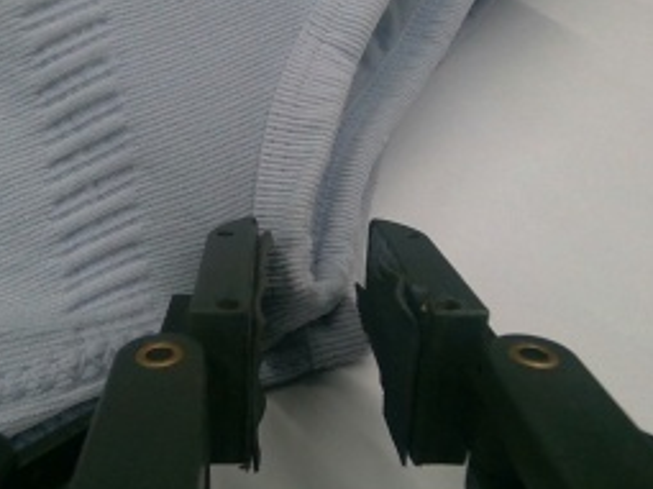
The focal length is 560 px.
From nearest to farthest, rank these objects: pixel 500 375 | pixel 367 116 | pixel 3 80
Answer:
pixel 500 375 → pixel 3 80 → pixel 367 116

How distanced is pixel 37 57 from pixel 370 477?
98 millimetres

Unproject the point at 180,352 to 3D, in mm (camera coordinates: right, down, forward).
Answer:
(-17, 13, 64)

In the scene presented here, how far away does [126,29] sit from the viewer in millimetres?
99

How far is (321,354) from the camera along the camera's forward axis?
98 mm

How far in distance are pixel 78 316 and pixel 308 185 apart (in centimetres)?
4.5

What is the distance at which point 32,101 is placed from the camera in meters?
0.092

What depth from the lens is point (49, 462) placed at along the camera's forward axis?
0.192ft

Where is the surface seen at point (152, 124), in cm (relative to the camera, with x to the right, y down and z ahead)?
(-3.2, -2.2, 9.8)

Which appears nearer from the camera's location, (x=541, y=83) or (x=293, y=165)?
(x=293, y=165)

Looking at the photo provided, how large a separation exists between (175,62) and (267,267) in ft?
0.142

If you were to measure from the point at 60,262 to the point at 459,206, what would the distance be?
101 mm

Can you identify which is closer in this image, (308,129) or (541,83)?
(308,129)

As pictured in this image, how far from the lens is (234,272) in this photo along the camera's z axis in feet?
0.255

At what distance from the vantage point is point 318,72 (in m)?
0.108

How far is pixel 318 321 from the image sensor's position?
9.9 cm

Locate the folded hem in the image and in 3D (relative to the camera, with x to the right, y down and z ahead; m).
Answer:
(306, 154), at (-0.004, -0.016, 0.101)

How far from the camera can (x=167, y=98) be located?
9.9cm
